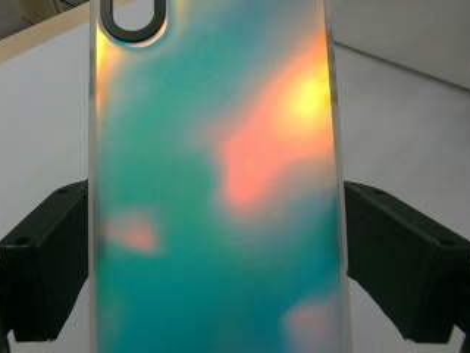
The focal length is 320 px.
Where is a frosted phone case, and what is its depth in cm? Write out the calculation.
Location: (216, 278)
Endpoints: (90, 176), (337, 176)
Size in the image = 337 - 90 = 247 px
True size ≈ 6.4 cm
Depth = focal length × true size / size in the image = 320 × 6.4 / 247 = 8.3 cm
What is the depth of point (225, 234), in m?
0.081
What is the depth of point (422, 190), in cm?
20.8
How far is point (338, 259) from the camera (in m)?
0.085
